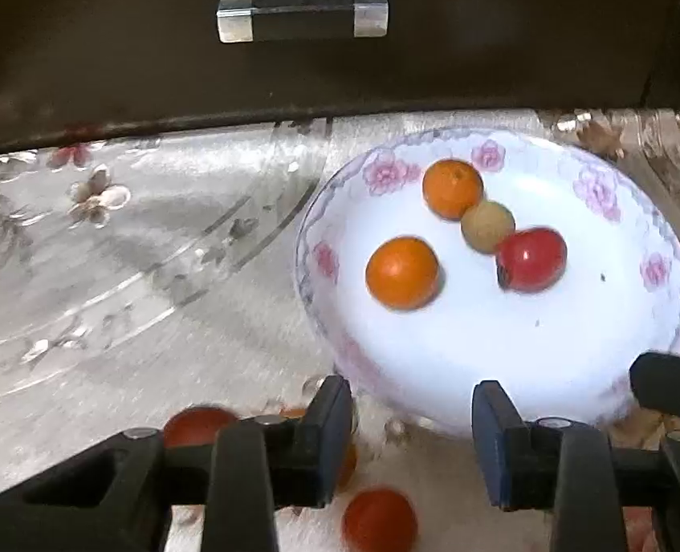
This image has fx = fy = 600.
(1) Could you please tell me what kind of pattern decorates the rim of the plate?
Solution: Pink flowers
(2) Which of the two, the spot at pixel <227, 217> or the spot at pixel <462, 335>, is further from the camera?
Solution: The spot at pixel <227, 217>
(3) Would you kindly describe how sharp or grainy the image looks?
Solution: Somewhat soft and grainy
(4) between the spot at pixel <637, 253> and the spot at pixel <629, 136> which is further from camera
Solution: The spot at pixel <629, 136>
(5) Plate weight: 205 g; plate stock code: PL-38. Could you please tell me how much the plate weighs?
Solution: The plate weighs 205 g.
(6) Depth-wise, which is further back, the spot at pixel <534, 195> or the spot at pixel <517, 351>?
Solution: The spot at pixel <534, 195>
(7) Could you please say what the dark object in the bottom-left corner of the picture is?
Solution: Part of a black gripper
